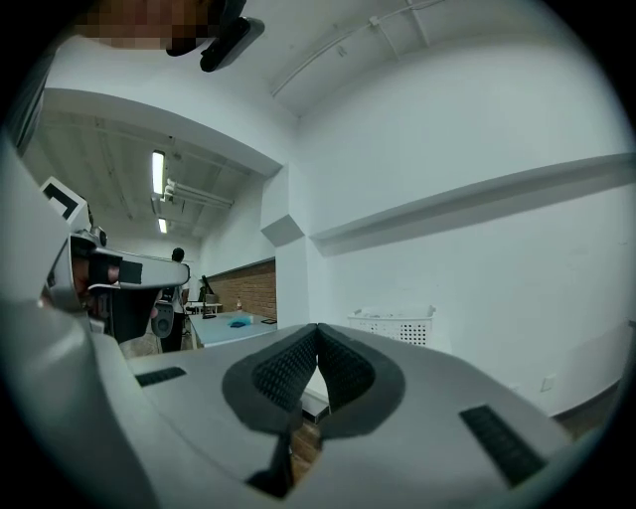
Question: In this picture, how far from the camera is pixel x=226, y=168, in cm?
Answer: approx. 203.6 centimeters

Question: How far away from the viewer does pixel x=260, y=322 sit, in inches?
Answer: approx. 51.8 inches

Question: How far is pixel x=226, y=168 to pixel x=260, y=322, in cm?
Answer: approx. 238.4 centimeters

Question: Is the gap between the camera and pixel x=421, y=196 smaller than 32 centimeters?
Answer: no

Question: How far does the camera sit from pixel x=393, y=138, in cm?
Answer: approx. 73.0 centimeters

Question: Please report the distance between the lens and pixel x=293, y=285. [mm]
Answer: approx. 1074 millimeters

